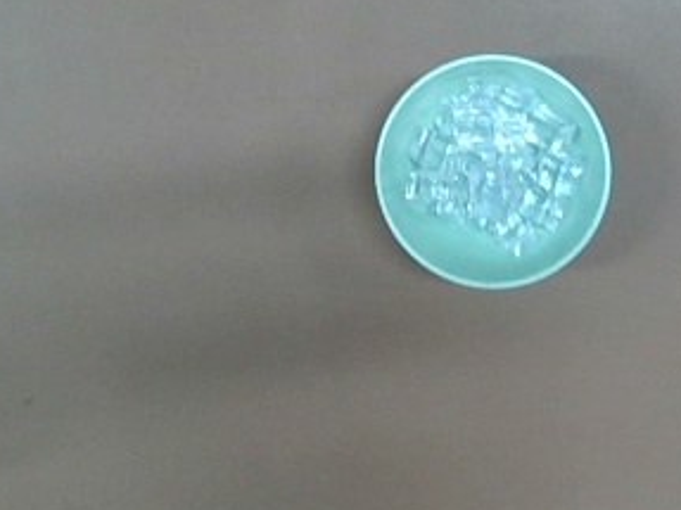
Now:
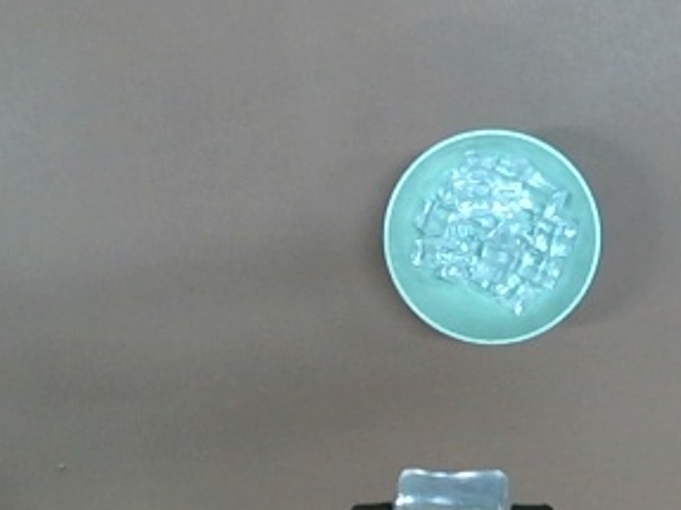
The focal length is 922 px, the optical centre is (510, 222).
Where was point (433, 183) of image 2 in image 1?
[430, 111]
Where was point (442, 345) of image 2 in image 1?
[435, 286]
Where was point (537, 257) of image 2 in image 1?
[540, 195]
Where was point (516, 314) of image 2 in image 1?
[515, 256]
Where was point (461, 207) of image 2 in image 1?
[460, 138]
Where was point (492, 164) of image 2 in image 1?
[495, 93]
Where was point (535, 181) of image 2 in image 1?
[541, 113]
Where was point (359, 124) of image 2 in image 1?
[352, 43]
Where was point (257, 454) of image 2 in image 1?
[235, 392]
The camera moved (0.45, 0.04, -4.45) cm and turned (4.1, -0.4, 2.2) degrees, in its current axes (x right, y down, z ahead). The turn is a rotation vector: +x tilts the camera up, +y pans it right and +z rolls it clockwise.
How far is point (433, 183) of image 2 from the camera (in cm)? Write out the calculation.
In image 1: (430, 111)
Lens distortion: small
Without the rotation = (430, 111) rotated by (-4.1, 0.4, -2.2) degrees = (434, 181)
Parallax in y = 181 − 183 = -2 px, too small to triangulate
Depth by eye ≈ 58.9 cm
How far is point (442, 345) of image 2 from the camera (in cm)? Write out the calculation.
In image 1: (435, 286)
Lens distortion: small
Without the rotation = (435, 286) rotated by (-4.1, 0.4, -2.2) degrees = (445, 355)
Parallax in y = 355 − 345 = 10 px
Pixels from centre = 355 − 222 = 133 px
Depth = (focal length × move down − pixels from centre × move ahead) / parallax = (922 × 0.04 − 133 × (-4.45)) / 10 = (36.88 − (-591.85)) / 10 = 628.73 / 10 = 62.9 cm
